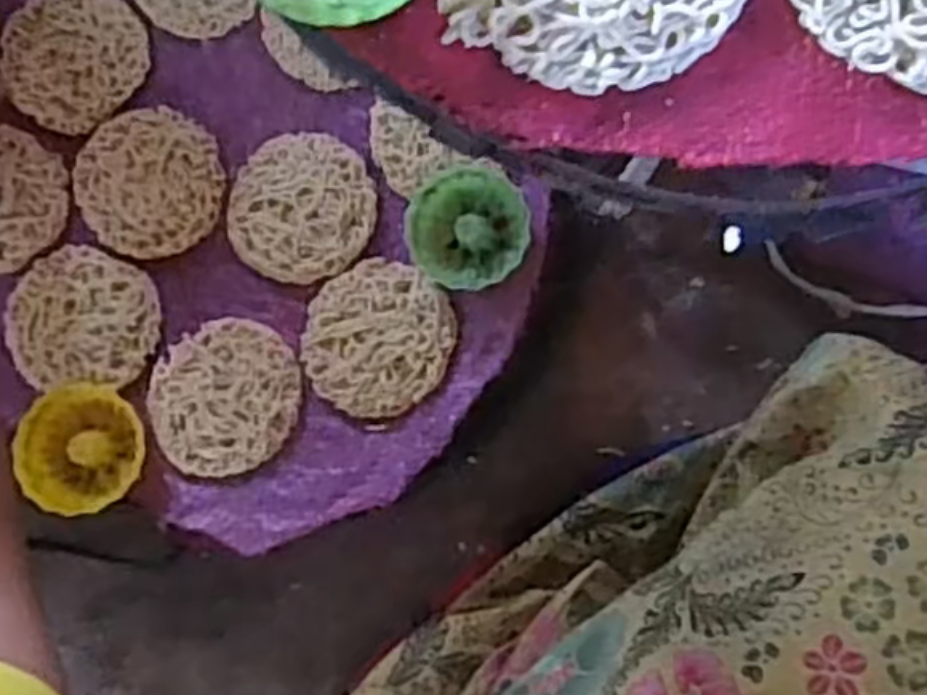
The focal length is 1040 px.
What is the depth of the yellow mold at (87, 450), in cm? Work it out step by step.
Edges: (10, 450), (147, 450)
Physical size ≈ 6.7 cm
Size in pixels = 147 − 10 = 137 px
Depth = focal length × physical size ÷ size in pixels = 1040 × 6.7 ÷ 137 = 50.9 cm
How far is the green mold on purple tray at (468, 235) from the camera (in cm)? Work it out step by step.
Edges: (468, 163), (468, 292)
Physical size ≈ 6.6 cm
Size in pixels = 292 − 163 = 129 px
Depth = focal length × physical size ÷ size in pixels = 1040 × 6.6 ÷ 129 = 53.2 cm
